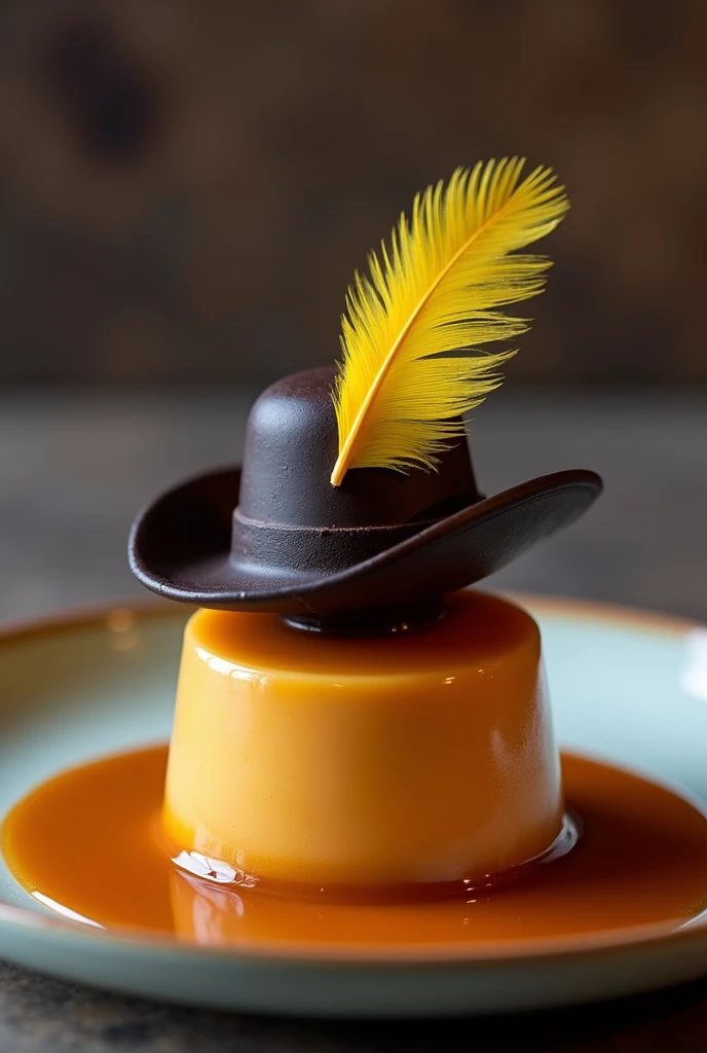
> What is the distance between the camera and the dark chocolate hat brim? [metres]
0.354 metres
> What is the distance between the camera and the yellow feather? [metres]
0.375 metres
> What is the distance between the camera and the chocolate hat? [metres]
0.367 metres
